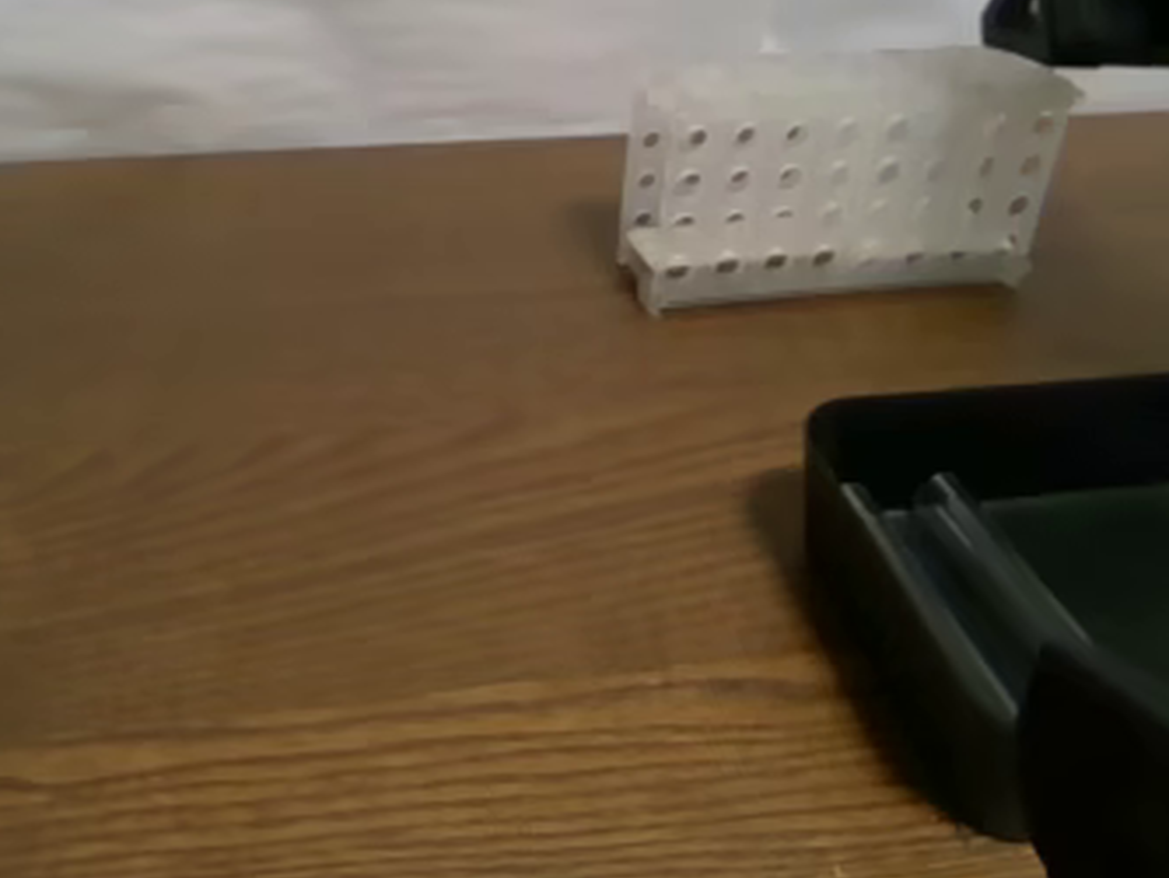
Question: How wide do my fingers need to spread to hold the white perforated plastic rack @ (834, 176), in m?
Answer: Close to 0.101m.

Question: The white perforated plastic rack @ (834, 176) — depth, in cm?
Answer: 47.5cm.

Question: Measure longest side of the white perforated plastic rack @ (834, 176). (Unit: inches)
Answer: 7.5in end to end.

